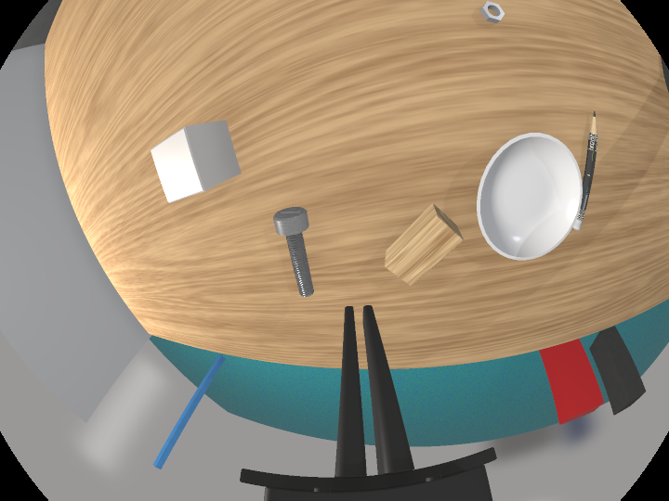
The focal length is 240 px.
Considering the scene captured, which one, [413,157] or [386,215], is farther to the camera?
[386,215]

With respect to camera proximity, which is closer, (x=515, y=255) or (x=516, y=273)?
(x=515, y=255)

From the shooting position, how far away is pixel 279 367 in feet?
6.779

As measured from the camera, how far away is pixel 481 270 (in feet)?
0.660

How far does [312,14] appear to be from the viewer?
0.390ft

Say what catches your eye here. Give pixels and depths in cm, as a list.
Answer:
- block [423,245]: 17.5 cm
- bowl [529,197]: 15.0 cm
- pencil [587,172]: 11.4 cm
- bolt [293,225]: 19.3 cm

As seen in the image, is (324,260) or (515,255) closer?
(515,255)

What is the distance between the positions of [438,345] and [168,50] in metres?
0.482

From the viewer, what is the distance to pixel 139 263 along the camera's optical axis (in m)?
0.357

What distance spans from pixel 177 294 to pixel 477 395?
2480 mm

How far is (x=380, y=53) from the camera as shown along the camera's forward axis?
0.129 metres

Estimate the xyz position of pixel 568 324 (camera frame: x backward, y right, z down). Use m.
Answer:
(-0.202, 0.324, 0.103)

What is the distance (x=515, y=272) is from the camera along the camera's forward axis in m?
0.192

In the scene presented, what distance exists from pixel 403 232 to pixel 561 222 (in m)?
0.154

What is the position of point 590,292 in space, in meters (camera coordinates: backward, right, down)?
(-0.170, 0.327, 0.054)

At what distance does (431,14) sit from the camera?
0.330ft

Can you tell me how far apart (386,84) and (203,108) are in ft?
0.566

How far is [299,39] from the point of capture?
133 mm
